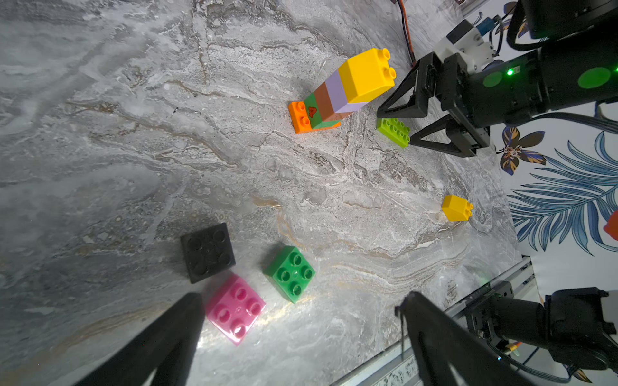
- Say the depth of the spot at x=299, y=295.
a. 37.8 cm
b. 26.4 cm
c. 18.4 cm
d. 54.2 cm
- c. 18.4 cm
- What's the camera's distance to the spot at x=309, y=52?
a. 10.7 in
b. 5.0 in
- a. 10.7 in
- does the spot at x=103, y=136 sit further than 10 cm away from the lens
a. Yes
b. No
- a. Yes
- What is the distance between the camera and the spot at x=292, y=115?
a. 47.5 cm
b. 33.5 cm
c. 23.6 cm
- c. 23.6 cm
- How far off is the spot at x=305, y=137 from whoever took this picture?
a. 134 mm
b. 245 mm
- b. 245 mm
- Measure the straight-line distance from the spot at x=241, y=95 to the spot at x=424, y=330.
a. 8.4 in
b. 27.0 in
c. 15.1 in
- a. 8.4 in
